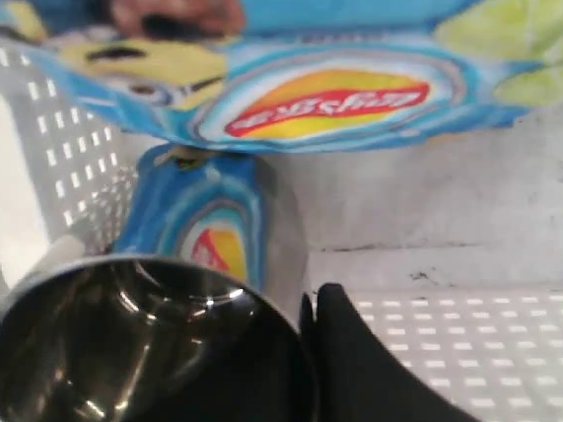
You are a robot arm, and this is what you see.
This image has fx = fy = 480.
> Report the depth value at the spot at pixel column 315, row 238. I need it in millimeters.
about 185mm
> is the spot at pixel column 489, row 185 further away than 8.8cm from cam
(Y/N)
Y
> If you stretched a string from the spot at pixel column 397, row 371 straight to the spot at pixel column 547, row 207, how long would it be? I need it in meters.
about 0.119m
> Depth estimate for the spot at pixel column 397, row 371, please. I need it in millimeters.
about 78mm
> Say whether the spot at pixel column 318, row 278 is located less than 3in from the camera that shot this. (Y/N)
N
